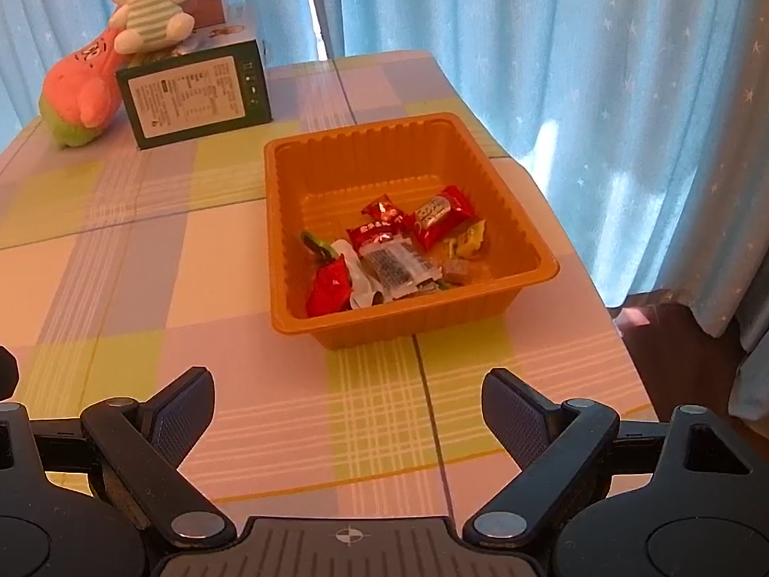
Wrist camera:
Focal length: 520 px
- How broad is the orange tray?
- 21.3 centimetres
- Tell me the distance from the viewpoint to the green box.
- 66.1 centimetres
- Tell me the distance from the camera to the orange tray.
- 56.3 centimetres
